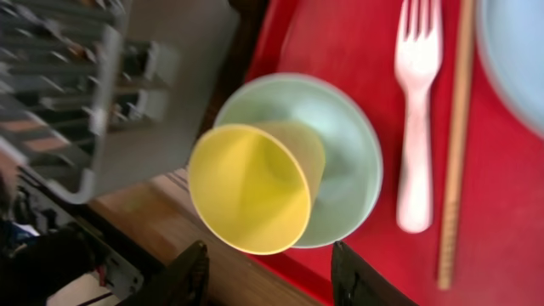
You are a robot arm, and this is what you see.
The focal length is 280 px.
Would the gripper be moving away from the red tray at 327,38 if it traveled left? (yes/no)
=> Yes
If the gripper kept going straight, would its path pass within 50 mm of the pale blue-green bowl at 290,97? (yes/no)
=> Yes
Taking the red tray at 327,38 as the starting point, is the pale blue-green bowl at 290,97 up or down in the frame?
=> down
